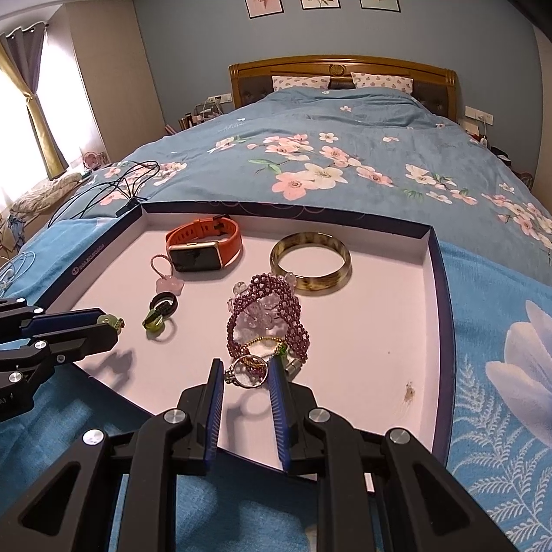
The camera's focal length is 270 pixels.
**Question:** Where would you grab the shallow white tray near column 386, row 348, its right or left side, to pull it out toward the nearest side edge of the image?
**Answer:** right

**Question:** Moving the shallow white tray near column 386, row 348 which way, right or left, would make it less off-centre in the picture?
**Answer:** left

